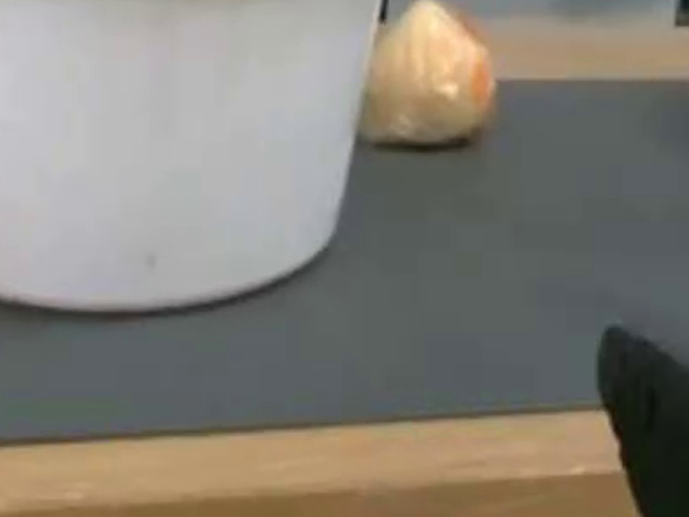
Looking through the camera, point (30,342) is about 28 cm away.
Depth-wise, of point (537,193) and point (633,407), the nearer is point (633,407).
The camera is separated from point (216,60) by 27 cm.
